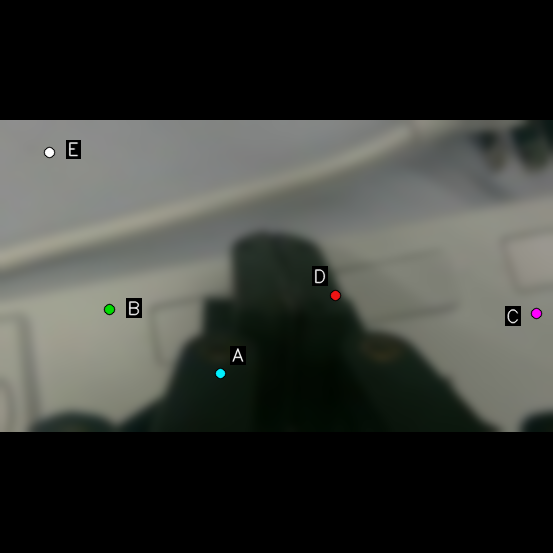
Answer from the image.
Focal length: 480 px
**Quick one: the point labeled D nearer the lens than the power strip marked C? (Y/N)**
Y.

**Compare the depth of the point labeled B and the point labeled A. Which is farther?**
The point labeled B.

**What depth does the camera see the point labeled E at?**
0.141 m.

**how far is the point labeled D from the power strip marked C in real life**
0.065 m.

